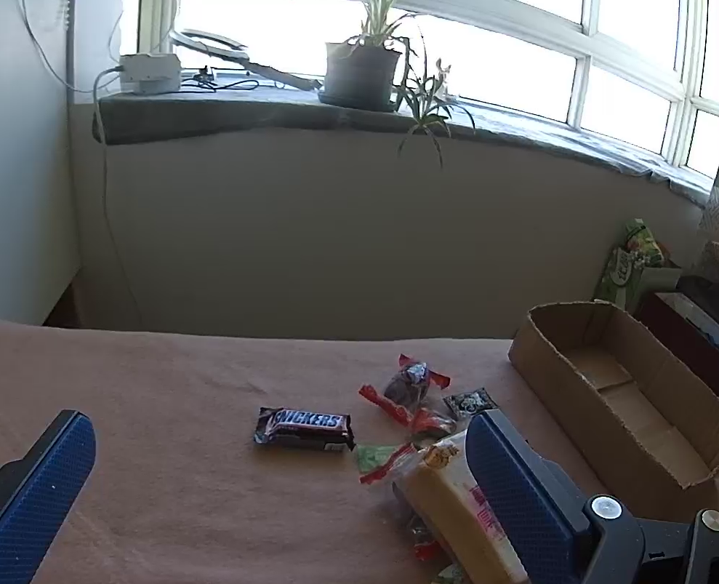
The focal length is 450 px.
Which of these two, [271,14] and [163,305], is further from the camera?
[271,14]

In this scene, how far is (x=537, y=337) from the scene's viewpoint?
421 millimetres

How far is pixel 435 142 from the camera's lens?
0.777 metres

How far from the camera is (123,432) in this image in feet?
1.007

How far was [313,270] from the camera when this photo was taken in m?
0.845

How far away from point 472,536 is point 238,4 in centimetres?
152.0

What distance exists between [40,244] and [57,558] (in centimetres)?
54.1

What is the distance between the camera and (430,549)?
264 millimetres

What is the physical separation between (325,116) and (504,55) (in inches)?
44.78

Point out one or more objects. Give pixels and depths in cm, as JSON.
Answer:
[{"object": "Snickers", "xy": [304, 428], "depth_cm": 33.2}]

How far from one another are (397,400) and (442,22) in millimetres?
1451

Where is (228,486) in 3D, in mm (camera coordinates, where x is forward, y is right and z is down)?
(291, -90, 142)

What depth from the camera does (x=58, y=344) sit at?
0.373m

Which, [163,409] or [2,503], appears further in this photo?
[163,409]

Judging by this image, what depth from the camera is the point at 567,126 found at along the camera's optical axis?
1647 millimetres

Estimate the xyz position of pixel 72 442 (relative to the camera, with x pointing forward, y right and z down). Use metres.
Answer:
(0.083, -0.064, 0.036)

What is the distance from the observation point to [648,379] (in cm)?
44.9

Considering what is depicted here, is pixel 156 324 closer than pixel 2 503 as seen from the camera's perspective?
No
